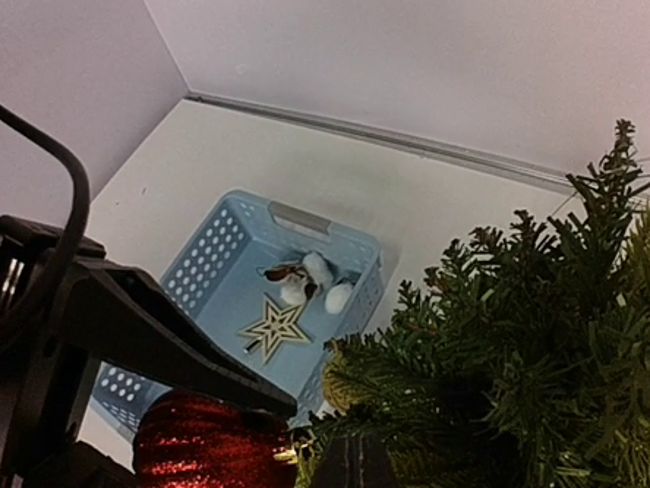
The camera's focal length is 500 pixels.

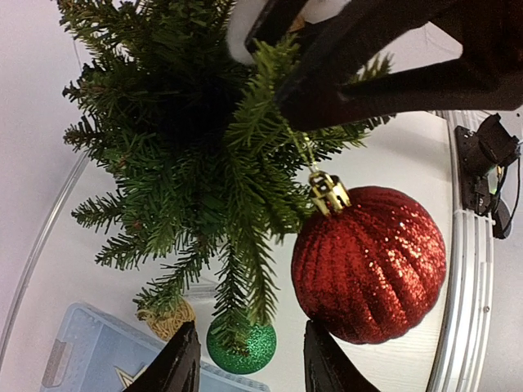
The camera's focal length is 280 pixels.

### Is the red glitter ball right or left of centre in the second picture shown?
right

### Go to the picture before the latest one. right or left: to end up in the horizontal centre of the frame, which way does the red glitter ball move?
right

